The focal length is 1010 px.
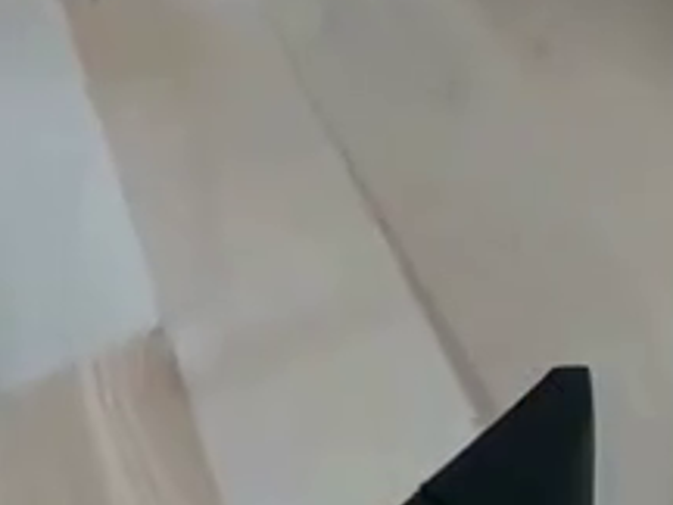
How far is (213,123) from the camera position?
232 mm

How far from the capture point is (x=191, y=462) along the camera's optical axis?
0.18m

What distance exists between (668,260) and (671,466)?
4.1cm

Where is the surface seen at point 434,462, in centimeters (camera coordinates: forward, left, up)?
(16.9, -1.7, -3.5)

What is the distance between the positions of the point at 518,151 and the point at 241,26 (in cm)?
8.1

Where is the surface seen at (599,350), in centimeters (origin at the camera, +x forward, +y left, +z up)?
(17.2, -4.6, -1.7)

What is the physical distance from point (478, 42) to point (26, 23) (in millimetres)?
115

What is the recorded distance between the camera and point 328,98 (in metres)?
0.23

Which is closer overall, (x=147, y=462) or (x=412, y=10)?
(x=147, y=462)

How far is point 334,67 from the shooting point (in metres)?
0.23

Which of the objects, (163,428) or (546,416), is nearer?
(546,416)

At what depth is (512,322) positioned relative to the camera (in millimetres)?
180

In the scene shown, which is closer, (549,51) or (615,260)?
(615,260)

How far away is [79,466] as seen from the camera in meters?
0.19

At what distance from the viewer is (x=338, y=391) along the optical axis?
18.2cm

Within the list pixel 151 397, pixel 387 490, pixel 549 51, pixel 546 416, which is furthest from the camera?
pixel 549 51

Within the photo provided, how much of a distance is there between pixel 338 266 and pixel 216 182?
0.04 meters

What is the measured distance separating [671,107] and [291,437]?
0.327ft

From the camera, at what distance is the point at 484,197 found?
19.9cm

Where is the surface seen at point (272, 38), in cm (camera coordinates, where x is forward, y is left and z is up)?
(24.4, 1.4, 5.0)

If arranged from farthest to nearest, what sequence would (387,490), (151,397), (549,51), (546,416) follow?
(549,51), (151,397), (387,490), (546,416)

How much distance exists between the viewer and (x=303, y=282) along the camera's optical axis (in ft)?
0.65

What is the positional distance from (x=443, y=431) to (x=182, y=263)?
67 mm
